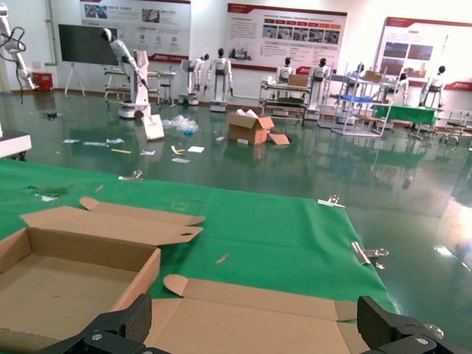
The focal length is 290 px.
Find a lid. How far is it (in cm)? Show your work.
Position in the image: (91, 204)
Opposite edges: (80, 202), (200, 222)
Apparent span = √((200 − 80)² + (222 − 202)²) = 122 px
Actual span ≈ 29.6 cm
Depth = focal length × actual span ÷ apparent span = 290 × 29.6 ÷ 122 = 70.4 cm
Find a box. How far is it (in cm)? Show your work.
Position in the image: (248, 128)
Opposite edges: (228, 126), (266, 131)
Apparent span = √((266 − 228)² + (131 − 126)²) = 38 px
Actual span ≈ 60.1 cm
Depth = focal length × actual span ÷ apparent span = 290 × 60.1 ÷ 38 = 458.7 cm
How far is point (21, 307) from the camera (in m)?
0.398
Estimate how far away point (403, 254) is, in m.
2.092
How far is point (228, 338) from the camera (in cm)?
37.9
